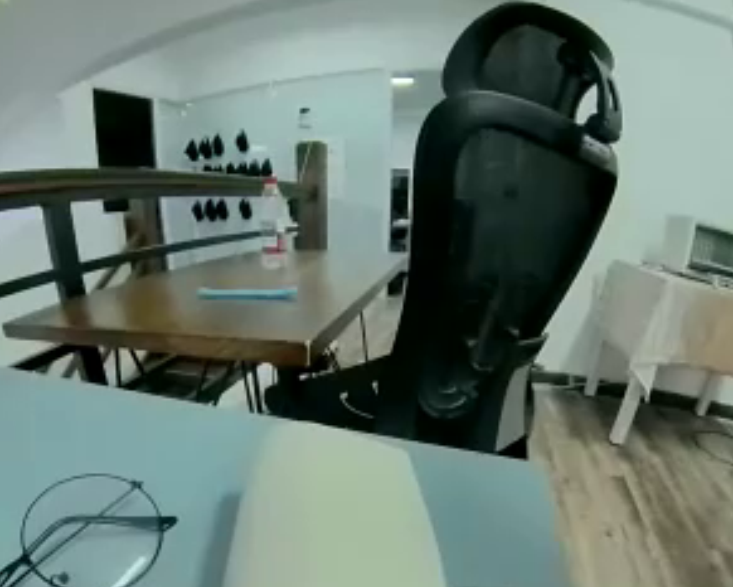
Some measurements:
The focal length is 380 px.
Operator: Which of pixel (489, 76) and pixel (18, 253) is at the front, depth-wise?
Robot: pixel (489, 76)
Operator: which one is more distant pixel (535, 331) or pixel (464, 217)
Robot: pixel (535, 331)
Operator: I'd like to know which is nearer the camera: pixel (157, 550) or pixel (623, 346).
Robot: pixel (157, 550)
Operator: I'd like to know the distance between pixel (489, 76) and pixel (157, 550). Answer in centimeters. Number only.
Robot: 58.4
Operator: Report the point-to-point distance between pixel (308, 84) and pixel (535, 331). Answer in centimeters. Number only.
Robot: 388.0
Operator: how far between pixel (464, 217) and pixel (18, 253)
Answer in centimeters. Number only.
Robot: 311.9
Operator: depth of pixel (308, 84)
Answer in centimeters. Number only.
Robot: 380.5
